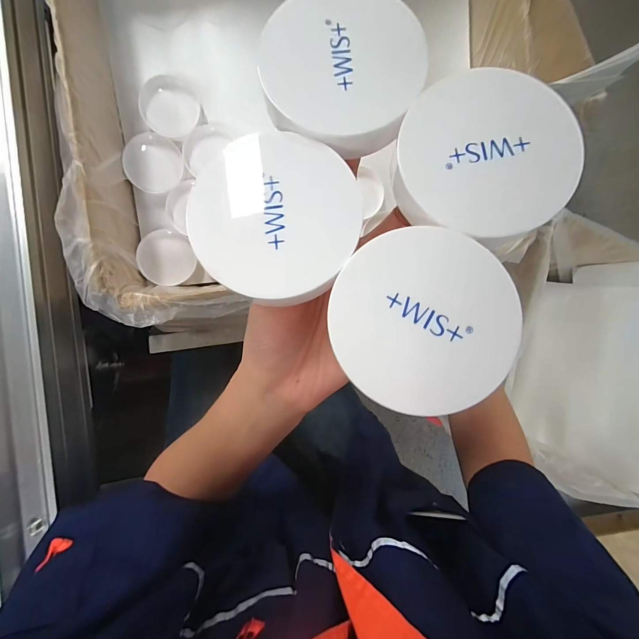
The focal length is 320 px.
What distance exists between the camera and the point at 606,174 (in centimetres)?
129.9

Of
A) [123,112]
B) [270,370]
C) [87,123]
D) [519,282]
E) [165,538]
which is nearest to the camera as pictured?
[270,370]

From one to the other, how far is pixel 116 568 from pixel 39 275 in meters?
0.345

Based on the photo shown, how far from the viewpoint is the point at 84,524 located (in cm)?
22.2

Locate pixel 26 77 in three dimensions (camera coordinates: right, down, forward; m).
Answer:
(-0.372, -0.307, 0.407)

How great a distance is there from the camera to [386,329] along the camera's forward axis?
0.132 meters

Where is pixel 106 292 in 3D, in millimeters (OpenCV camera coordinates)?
(-236, -30, 355)

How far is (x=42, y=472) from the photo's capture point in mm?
346

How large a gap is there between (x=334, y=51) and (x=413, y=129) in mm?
52

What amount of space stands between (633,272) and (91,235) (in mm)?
1056

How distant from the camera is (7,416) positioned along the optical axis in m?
0.346

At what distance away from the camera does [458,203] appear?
136 mm

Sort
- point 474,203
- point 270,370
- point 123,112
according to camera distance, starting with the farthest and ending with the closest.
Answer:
point 123,112, point 270,370, point 474,203

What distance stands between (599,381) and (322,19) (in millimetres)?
954

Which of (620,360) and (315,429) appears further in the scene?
(620,360)

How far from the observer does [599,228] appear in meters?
0.708

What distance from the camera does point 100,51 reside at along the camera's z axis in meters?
0.411

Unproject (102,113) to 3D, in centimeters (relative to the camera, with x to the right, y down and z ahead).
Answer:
(-26.7, -25.3, 39.4)

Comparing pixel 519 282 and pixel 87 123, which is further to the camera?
pixel 519 282

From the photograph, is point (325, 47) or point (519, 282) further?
point (519, 282)

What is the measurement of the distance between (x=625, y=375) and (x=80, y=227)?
1051 mm

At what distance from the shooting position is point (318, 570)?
23.3 centimetres
